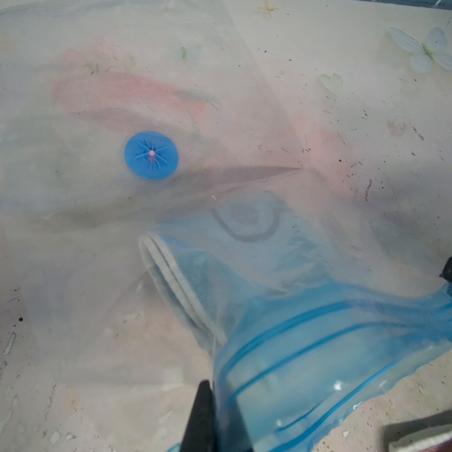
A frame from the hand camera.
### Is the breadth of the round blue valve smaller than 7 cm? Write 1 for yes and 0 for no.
1

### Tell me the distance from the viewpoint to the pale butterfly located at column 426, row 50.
~40.0 cm

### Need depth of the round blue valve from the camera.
~27.2 cm

